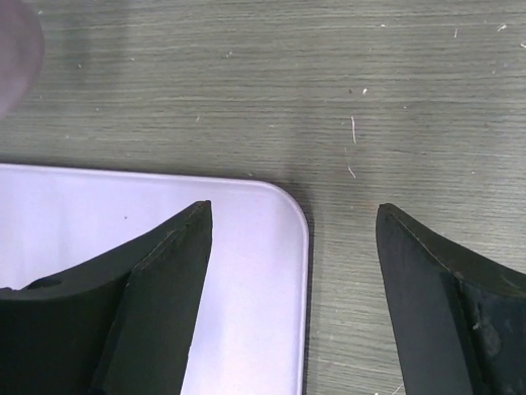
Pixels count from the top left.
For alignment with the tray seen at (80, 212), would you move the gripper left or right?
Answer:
The tray seen at (80, 212)? left.
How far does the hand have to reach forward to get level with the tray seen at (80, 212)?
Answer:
Approximately 3.0 inches.
